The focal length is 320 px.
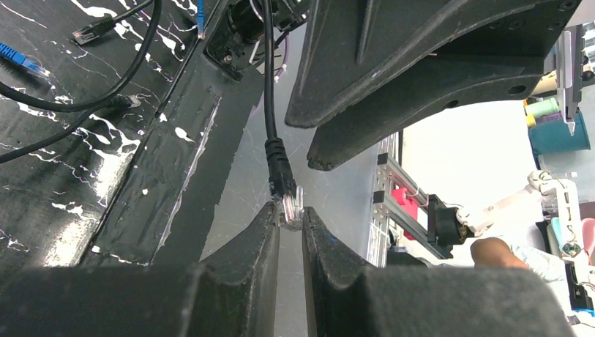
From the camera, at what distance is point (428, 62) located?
166mm

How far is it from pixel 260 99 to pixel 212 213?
0.699 ft

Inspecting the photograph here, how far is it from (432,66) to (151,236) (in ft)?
1.091

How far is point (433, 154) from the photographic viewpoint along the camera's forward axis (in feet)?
7.615

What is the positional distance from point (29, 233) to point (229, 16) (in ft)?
1.282

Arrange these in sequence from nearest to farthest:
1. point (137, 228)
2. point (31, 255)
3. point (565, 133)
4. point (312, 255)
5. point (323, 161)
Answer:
point (312, 255)
point (323, 161)
point (31, 255)
point (137, 228)
point (565, 133)

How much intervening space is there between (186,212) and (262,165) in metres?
0.152

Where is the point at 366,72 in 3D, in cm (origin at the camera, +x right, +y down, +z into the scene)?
(2.6, -3.5, 11.8)

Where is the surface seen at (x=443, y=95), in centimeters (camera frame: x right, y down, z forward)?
(7.3, -3.6, 15.8)

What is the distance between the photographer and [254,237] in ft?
0.320

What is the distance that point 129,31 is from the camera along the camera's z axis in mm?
383

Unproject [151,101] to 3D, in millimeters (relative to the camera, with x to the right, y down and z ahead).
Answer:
(-179, -82, 387)

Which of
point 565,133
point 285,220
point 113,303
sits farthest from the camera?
point 565,133

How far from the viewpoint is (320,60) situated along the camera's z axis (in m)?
0.125

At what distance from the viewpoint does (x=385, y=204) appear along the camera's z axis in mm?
754

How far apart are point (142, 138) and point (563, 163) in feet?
8.782

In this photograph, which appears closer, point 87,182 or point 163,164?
point 87,182

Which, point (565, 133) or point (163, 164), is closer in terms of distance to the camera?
point (163, 164)

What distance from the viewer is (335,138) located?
16.2cm

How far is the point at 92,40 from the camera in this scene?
0.348m

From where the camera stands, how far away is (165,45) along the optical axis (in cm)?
41.6

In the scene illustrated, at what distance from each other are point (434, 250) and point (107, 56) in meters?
0.923

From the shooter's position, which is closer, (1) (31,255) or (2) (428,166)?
(1) (31,255)
